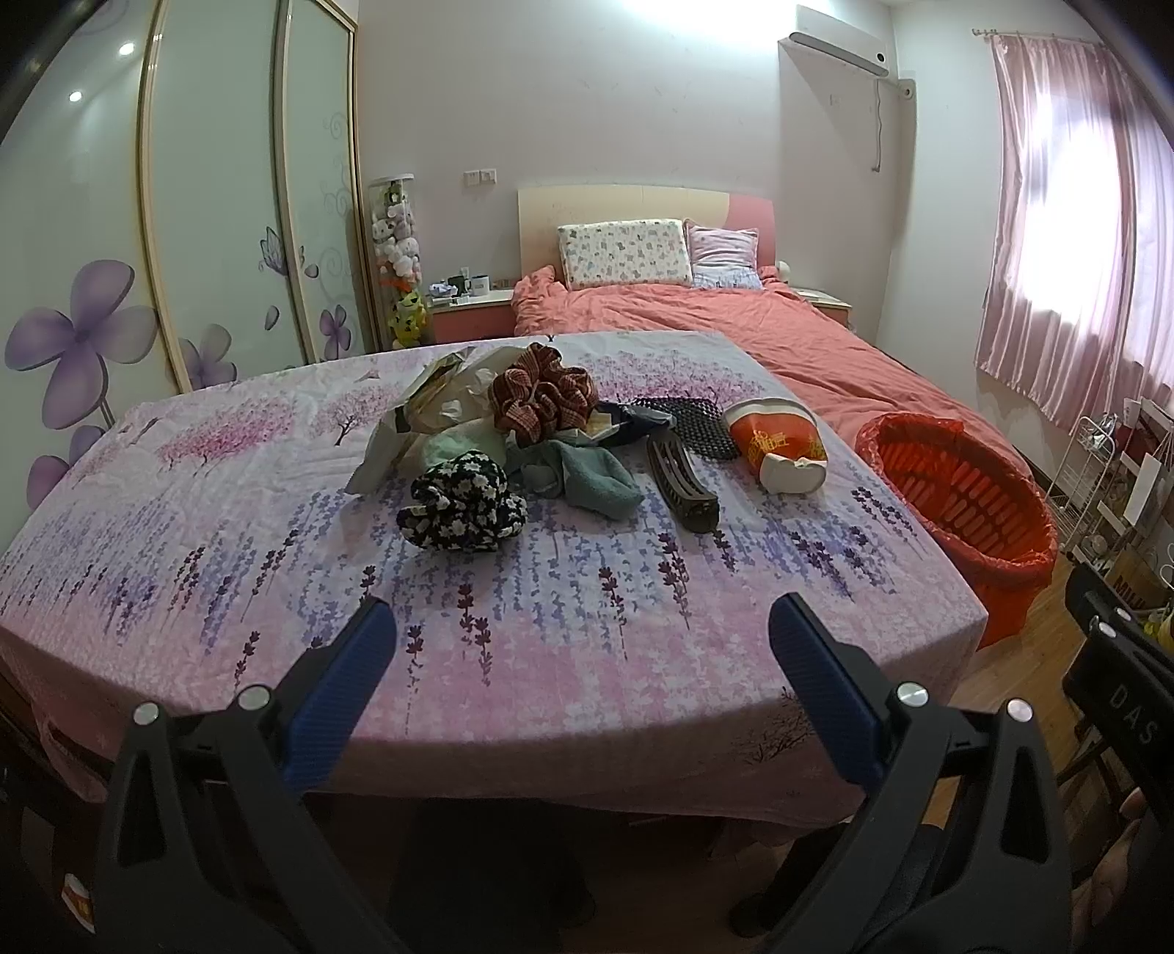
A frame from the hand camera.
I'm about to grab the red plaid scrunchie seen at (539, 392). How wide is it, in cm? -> Roughly 7.0 cm.
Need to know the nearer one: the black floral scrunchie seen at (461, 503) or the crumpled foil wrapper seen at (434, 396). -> The black floral scrunchie.
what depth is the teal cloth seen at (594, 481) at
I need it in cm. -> Roughly 31.5 cm.
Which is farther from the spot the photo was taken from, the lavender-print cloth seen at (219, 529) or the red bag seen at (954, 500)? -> The red bag.
